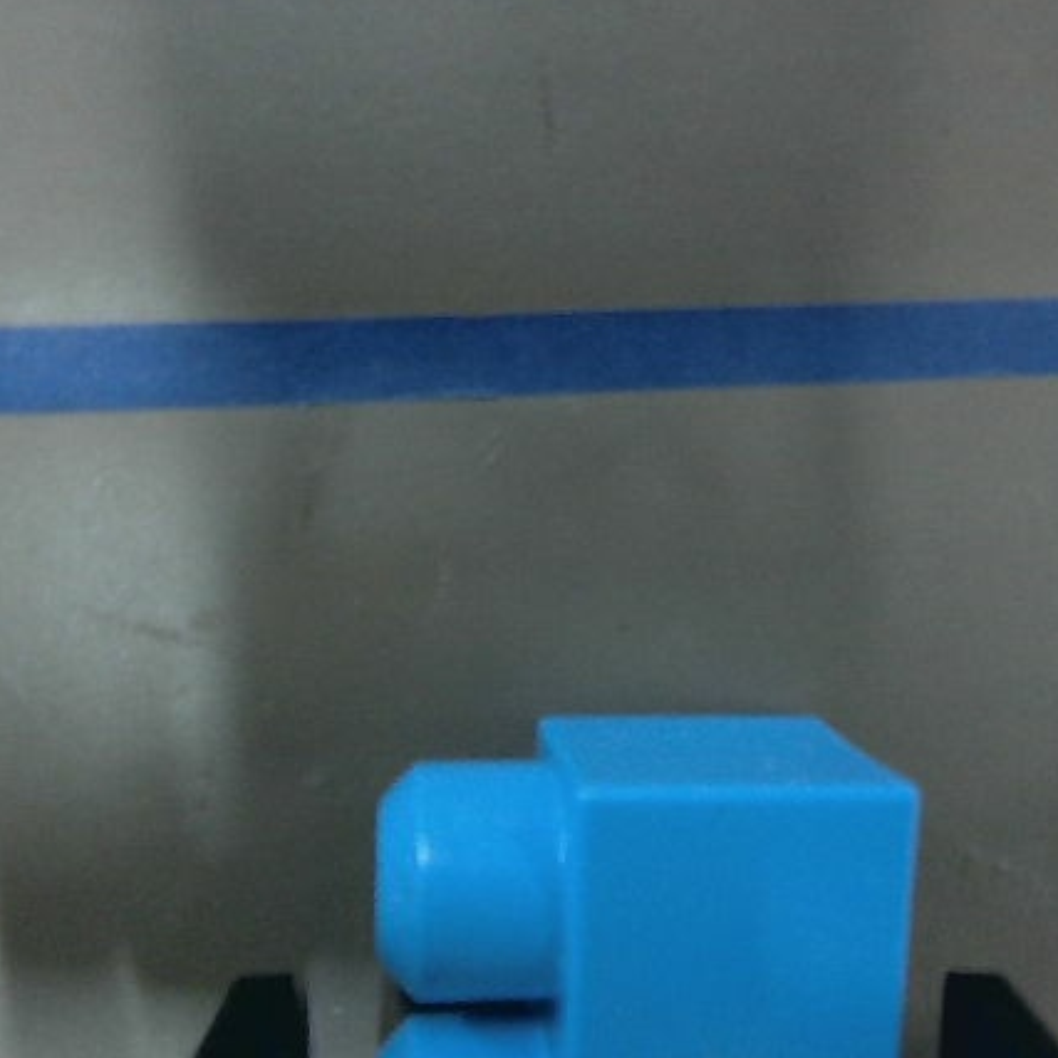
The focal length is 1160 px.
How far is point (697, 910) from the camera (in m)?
0.119
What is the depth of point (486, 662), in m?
0.149
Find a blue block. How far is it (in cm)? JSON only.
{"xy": [662, 908], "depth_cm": 11.8}
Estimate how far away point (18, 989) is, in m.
0.148
